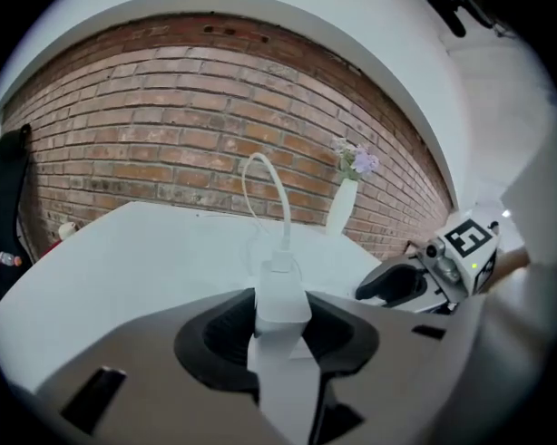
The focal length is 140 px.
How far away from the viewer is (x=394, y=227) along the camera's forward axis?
2.549ft

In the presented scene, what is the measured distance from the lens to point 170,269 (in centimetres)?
17.0

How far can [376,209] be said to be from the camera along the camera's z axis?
652mm

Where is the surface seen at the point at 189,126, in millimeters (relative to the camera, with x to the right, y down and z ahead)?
(-263, -285, 312)

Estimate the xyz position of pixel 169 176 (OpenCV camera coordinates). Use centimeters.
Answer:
(-34.0, -14.5, 34.8)

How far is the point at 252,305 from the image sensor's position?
0.265 ft

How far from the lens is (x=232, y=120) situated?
1.122ft

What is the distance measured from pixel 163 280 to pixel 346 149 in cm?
54.1

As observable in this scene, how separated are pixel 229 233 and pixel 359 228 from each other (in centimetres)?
64.7

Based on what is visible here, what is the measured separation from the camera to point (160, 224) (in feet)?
0.884

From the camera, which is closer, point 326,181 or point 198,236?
point 198,236

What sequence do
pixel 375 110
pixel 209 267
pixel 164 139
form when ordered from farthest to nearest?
pixel 375 110 > pixel 164 139 > pixel 209 267

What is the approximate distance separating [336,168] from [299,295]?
1.737ft

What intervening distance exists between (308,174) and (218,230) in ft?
1.172

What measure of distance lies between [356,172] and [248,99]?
407 millimetres

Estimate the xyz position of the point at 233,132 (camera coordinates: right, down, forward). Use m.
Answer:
(-0.134, -0.271, 0.358)

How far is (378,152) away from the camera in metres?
0.523

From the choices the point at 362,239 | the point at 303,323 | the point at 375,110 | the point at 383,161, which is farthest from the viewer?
the point at 362,239

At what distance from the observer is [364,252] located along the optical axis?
1.404 feet

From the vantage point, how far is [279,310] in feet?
0.238

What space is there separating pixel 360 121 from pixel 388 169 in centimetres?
30.5

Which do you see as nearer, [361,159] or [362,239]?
[361,159]

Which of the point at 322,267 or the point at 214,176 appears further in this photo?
the point at 214,176
